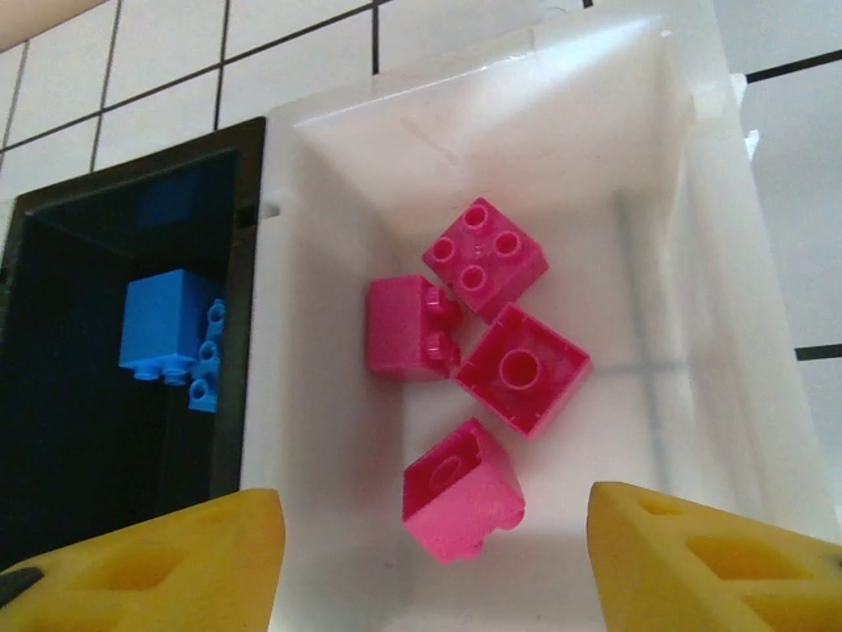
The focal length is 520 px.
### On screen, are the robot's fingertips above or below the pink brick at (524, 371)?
In the photo, the robot's fingertips are below the pink brick at (524, 371).

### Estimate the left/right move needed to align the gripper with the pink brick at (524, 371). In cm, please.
I'd say 3.0 cm right.

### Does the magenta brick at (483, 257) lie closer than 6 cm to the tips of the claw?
no

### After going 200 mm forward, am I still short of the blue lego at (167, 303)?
no

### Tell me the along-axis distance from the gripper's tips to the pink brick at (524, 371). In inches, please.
2.9 in in the pointing direction.

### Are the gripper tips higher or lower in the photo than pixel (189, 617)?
The gripper tips are higher in the photo.

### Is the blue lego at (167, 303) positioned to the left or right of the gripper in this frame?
That's left.

